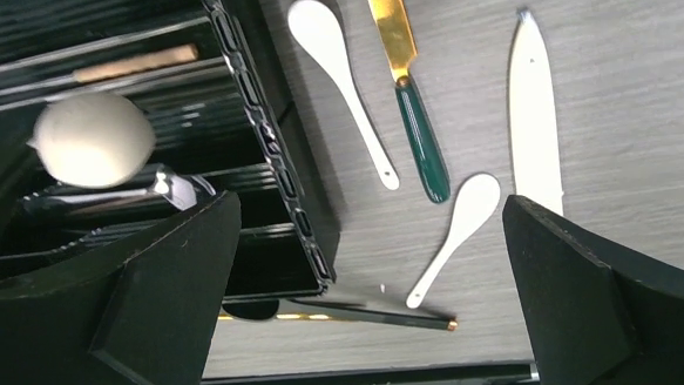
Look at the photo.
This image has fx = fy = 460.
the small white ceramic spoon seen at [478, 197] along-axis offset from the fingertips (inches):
3.1
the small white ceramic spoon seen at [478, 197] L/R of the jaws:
right
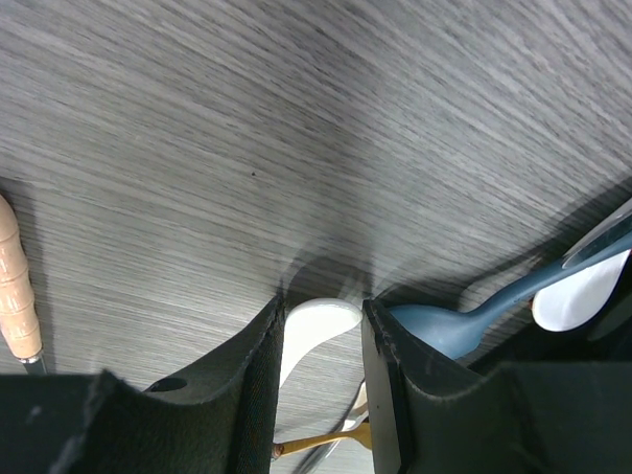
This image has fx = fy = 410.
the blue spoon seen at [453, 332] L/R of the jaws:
right
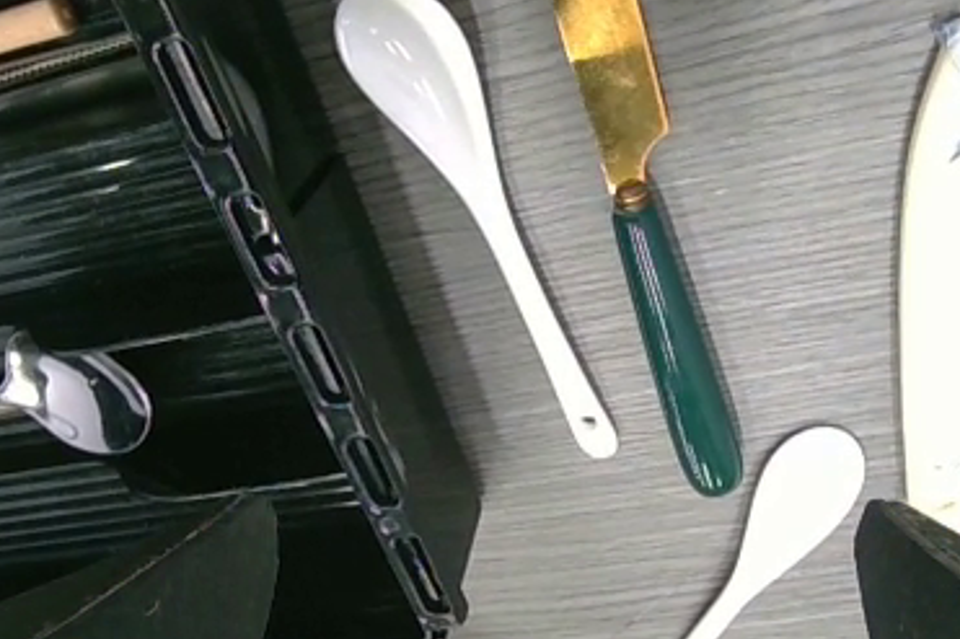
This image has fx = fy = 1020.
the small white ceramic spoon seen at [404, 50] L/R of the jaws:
left
